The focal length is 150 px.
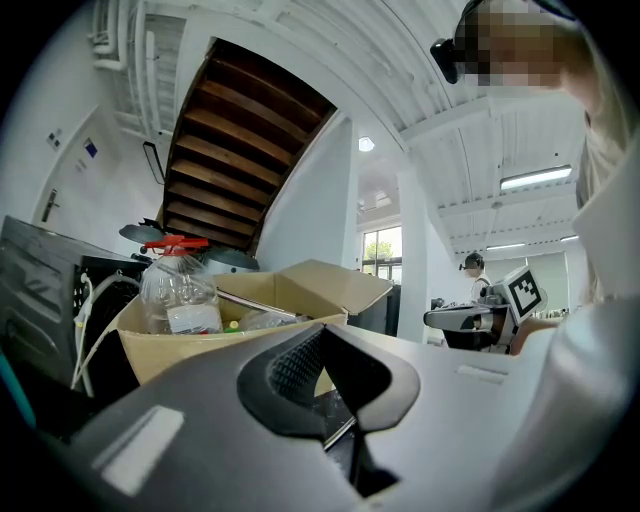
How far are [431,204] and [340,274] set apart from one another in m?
2.499

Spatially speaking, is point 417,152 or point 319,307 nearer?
point 319,307

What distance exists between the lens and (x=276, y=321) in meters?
0.449

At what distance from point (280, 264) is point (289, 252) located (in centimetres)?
17.9

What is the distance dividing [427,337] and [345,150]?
1.723 m

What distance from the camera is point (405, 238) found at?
135.8cm

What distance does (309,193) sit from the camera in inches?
50.63

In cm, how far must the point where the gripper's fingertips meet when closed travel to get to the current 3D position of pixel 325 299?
40.0

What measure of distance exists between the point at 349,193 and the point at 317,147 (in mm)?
1004

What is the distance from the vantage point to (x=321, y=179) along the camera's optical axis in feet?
3.902

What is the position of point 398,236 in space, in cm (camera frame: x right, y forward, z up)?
(300.6, 545.9, 66.9)

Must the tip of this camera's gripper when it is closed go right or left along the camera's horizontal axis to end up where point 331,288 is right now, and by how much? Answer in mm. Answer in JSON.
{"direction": "right", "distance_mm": 32}

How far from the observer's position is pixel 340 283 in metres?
0.592

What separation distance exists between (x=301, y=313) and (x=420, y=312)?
1064mm

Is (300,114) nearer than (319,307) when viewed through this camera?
No

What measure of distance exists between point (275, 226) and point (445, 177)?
252.4 cm

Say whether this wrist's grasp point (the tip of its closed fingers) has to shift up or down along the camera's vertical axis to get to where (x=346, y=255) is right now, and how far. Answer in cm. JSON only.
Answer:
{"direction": "up", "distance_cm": 4.4}

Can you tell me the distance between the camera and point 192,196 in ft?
4.301

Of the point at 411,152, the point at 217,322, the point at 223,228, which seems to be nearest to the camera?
the point at 217,322

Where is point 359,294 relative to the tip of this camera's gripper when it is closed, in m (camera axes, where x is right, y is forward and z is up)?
(0.124, 0.388, -0.087)

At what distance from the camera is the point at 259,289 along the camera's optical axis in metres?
0.759

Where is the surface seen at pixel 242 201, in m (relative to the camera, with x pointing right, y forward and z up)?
(-0.948, 1.653, 0.633)

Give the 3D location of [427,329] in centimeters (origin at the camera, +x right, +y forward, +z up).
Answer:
(92.2, 106.7, -65.8)

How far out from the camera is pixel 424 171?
173.6 cm

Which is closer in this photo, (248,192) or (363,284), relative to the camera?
(363,284)

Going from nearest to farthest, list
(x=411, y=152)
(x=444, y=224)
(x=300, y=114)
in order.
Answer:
(x=300, y=114) → (x=411, y=152) → (x=444, y=224)

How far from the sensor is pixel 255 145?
116.9cm
